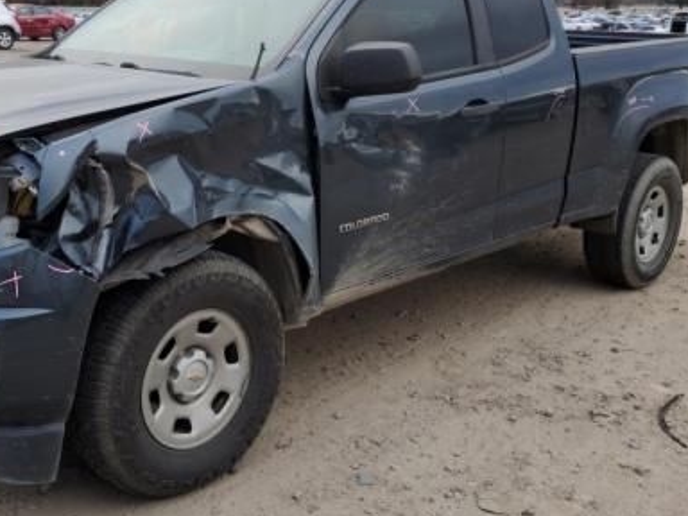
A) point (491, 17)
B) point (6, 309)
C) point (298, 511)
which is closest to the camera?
point (6, 309)

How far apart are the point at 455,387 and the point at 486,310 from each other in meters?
1.13

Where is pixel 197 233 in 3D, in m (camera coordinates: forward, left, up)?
(3.04, 0.50, 0.08)

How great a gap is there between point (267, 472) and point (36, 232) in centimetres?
134

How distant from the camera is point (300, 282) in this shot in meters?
3.53

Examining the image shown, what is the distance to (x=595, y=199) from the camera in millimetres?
5182

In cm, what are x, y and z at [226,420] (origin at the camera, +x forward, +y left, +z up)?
(329, 43, -59)

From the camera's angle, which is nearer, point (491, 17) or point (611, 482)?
point (611, 482)

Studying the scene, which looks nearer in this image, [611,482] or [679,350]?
[611,482]

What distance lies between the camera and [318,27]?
3517mm

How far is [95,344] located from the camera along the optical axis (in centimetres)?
284

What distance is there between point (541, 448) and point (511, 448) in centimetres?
12

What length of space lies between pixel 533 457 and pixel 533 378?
2.57ft

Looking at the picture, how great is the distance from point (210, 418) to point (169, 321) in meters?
0.48

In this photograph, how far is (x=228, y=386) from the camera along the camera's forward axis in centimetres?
327

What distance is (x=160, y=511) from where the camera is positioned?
315cm

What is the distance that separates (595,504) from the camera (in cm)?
335

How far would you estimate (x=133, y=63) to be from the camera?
148 inches

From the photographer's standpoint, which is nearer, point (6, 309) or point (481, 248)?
point (6, 309)

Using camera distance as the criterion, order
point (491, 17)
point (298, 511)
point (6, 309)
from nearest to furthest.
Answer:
1. point (6, 309)
2. point (298, 511)
3. point (491, 17)

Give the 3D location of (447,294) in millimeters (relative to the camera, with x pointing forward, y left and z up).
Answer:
(5523, -612, -217)

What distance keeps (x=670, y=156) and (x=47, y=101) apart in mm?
4352

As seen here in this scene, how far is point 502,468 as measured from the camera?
3.55 meters
